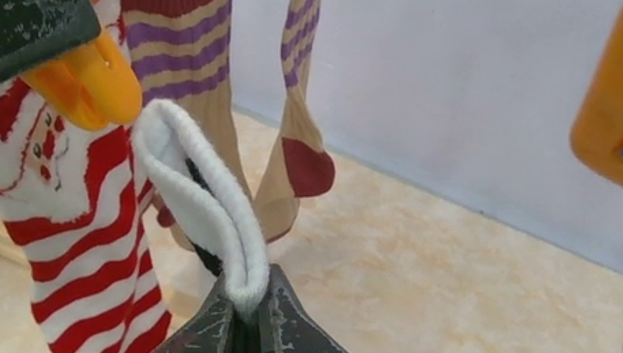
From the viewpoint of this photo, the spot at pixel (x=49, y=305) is 25.4 cm away.
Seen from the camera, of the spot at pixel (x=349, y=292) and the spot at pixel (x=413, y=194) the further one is the spot at pixel (x=413, y=194).
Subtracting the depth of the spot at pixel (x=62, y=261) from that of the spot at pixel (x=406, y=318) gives 29.9 cm.
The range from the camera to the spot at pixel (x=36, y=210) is 20.9 cm.
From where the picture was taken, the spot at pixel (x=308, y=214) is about 62.1 cm away.
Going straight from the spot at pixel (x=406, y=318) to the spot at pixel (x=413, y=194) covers 16.1 cm.
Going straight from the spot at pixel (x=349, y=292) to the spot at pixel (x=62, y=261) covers 35.1 cm.
